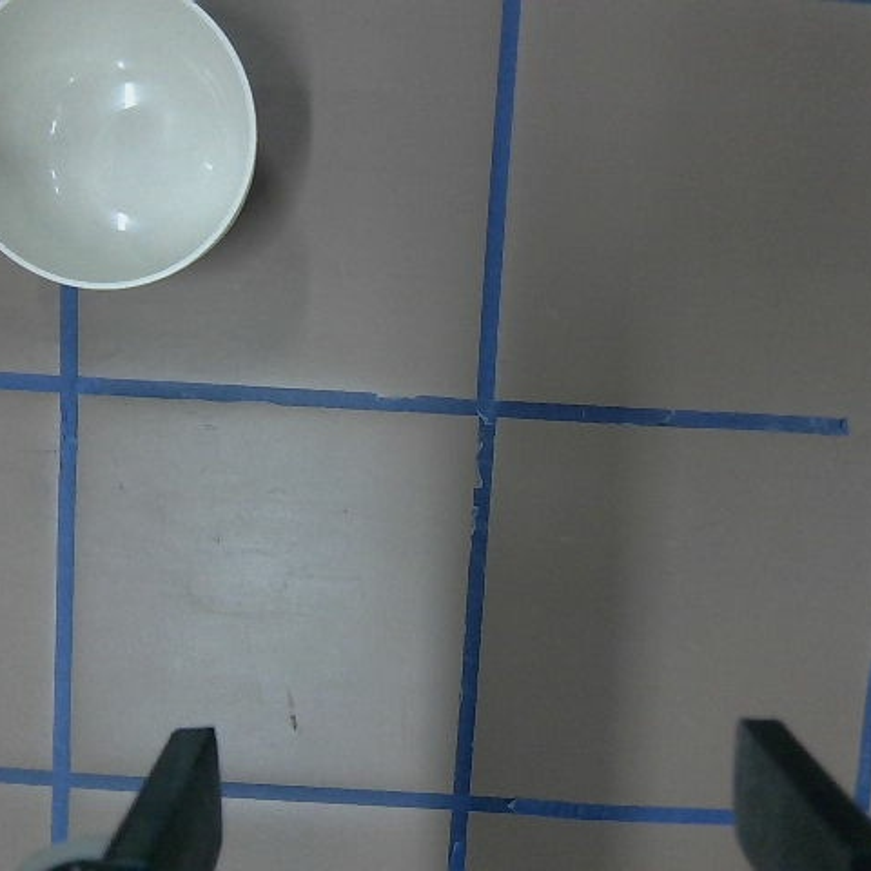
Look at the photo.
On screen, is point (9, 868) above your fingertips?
No

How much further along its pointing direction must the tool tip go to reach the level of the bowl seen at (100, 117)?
33.0 centimetres

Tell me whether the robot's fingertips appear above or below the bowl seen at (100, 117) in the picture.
Below

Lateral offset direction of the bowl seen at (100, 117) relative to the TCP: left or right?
Left

